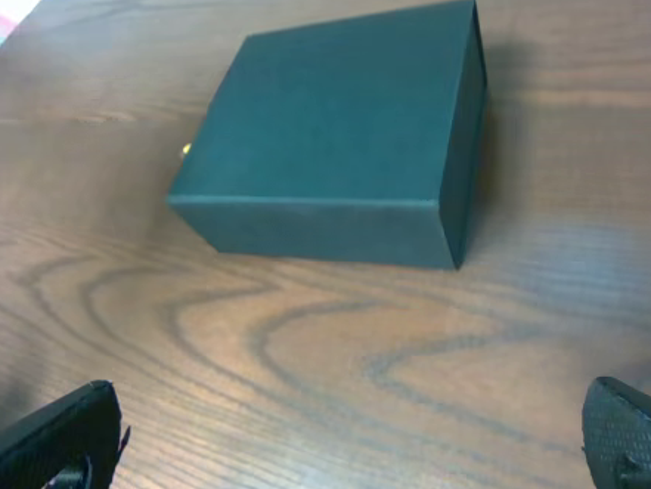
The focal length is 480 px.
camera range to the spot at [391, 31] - 34.9 centimeters
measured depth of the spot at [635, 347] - 26.1 centimeters
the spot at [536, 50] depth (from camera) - 39.7 centimeters
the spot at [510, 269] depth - 31.2 centimeters
